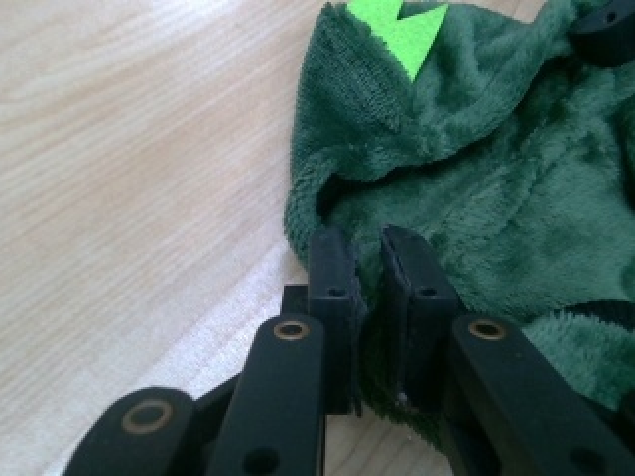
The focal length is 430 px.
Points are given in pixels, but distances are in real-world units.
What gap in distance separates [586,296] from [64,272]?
14.1cm

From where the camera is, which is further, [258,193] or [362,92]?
[258,193]

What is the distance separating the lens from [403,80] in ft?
0.356

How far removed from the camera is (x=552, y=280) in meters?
0.107

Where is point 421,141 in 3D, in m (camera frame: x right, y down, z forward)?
(0.026, -0.024, 0.107)

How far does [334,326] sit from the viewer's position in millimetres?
78

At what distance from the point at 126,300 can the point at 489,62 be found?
0.401 feet

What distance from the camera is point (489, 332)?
0.072 meters

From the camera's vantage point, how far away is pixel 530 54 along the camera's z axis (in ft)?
0.367

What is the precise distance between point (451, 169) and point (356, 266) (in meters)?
0.047

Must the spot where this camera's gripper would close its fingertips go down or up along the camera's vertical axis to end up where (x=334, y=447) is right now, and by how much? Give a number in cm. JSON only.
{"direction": "down", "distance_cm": 4.9}

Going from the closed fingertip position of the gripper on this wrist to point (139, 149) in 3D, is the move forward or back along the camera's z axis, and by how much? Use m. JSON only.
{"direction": "forward", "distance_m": 0.028}

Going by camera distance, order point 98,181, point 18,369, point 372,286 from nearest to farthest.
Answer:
point 372,286, point 18,369, point 98,181

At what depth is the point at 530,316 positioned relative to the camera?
4.10 inches

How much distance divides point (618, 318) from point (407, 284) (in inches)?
2.02

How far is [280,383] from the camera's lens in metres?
0.060

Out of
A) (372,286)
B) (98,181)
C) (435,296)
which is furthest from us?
(98,181)

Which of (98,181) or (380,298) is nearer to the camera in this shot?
(380,298)

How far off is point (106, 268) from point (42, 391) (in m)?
0.036

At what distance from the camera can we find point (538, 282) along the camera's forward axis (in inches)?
4.22

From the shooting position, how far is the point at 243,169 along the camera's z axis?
143 millimetres

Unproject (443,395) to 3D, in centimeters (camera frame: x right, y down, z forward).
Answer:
(2.3, 2.8, 7.7)

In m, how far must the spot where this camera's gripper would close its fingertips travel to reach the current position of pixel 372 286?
0.018

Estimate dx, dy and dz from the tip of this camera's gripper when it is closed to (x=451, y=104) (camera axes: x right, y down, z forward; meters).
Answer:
(0.026, -0.044, 0.002)

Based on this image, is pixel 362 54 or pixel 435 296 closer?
pixel 435 296

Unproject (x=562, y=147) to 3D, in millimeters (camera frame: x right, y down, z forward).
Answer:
(71, -26, 124)

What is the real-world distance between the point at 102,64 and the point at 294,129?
0.284ft
